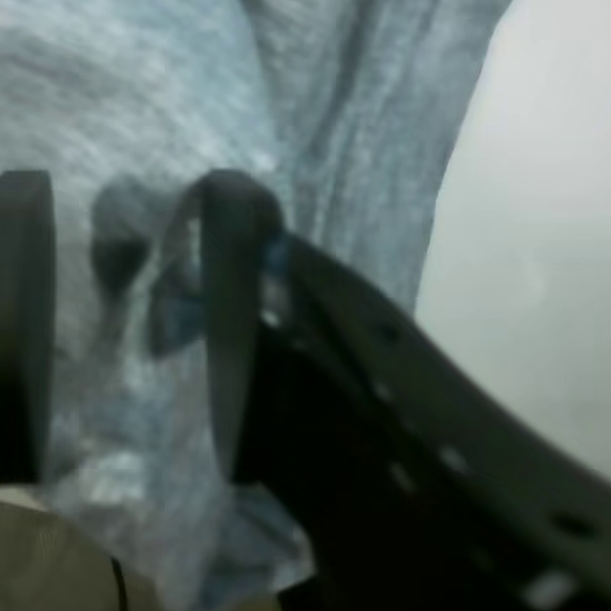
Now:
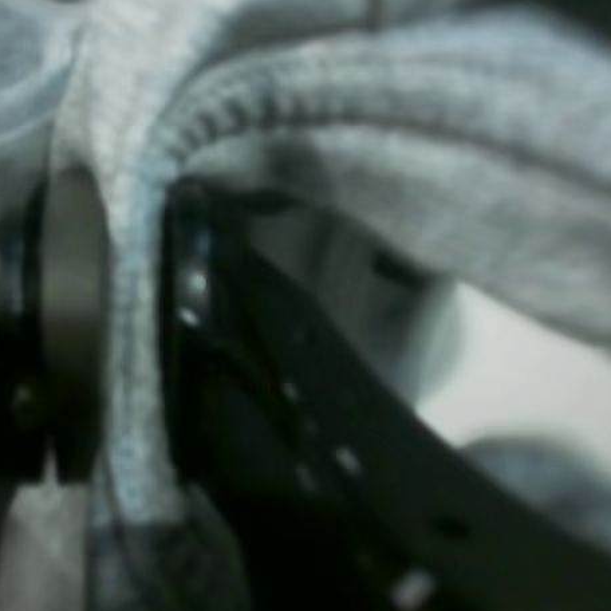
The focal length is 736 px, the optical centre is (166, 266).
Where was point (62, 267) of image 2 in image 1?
moved
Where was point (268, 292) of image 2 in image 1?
on the gripper
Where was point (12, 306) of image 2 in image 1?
on the gripper
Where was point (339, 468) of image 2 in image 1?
on the gripper
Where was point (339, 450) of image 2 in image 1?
on the gripper
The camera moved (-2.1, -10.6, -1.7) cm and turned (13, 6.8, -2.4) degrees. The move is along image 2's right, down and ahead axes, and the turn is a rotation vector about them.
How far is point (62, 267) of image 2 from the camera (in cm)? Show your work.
Match in image 1: it moved, so can't triangulate
Depth: about 9.2 cm
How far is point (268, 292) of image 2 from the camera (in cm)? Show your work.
Match in image 1: it moves with the camera, so can't triangulate
Depth: about 9.1 cm
